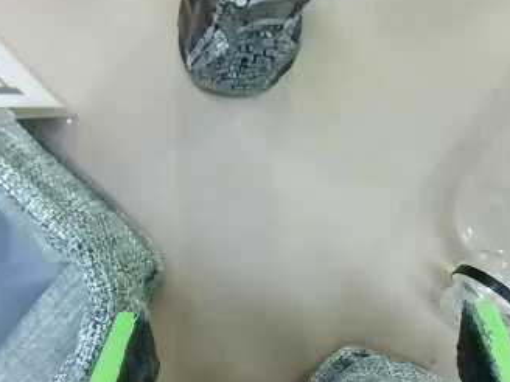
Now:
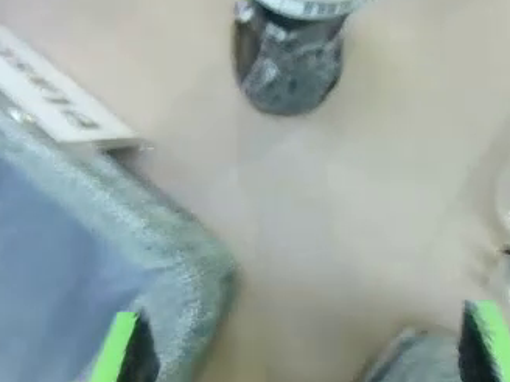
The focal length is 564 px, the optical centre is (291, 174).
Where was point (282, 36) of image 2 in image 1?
[241, 2]
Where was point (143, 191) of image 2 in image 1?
[63, 171]
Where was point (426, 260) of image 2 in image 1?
[372, 272]
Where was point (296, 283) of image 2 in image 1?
[227, 287]
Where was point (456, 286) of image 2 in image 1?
[403, 304]
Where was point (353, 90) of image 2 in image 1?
[308, 79]
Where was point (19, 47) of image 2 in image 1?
out of view
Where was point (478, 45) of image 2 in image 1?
[447, 44]
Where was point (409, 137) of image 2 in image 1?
[364, 136]
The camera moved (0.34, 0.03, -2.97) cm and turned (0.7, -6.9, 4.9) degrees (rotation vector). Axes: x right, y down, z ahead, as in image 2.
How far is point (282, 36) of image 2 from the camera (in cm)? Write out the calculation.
Match in image 1: (241, 2)
Lens distortion: too large to triangulate
Depth ≈ 19.2 cm
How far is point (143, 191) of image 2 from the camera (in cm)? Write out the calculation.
Match in image 1: (63, 171)
Lens distortion: too large to triangulate
Depth ≈ 23.4 cm
